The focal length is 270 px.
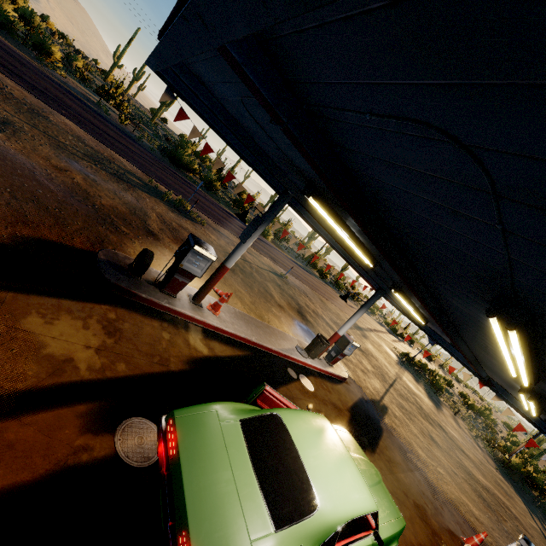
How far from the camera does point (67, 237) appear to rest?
240 inches

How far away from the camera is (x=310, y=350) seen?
10820mm

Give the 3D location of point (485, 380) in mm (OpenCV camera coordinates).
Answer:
(7784, 3931, 10023)

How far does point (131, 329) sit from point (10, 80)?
1349 cm

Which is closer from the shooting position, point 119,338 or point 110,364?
point 110,364

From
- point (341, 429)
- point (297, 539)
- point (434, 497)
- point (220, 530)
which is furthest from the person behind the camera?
point (434, 497)

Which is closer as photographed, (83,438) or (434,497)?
(83,438)

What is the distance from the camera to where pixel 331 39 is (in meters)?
1.38

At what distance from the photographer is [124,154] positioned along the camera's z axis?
14.7m

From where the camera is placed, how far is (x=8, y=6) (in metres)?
19.1

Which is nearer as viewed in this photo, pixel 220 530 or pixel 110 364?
pixel 220 530

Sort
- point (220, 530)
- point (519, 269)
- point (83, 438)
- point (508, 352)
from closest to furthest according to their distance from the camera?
point (519, 269)
point (220, 530)
point (83, 438)
point (508, 352)

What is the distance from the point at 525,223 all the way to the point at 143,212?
1119 cm

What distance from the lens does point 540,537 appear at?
14.8 m

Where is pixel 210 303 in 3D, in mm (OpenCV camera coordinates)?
(-1866, 901, 8125)

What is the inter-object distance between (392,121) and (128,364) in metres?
4.93

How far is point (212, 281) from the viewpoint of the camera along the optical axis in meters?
7.35

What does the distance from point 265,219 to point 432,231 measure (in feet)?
16.0

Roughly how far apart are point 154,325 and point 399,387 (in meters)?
19.2

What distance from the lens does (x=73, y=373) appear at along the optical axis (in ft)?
12.4

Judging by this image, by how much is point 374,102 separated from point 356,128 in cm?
42

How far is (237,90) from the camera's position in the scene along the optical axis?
3.50m

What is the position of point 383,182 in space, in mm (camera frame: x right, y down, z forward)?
(971, -799, 2400)
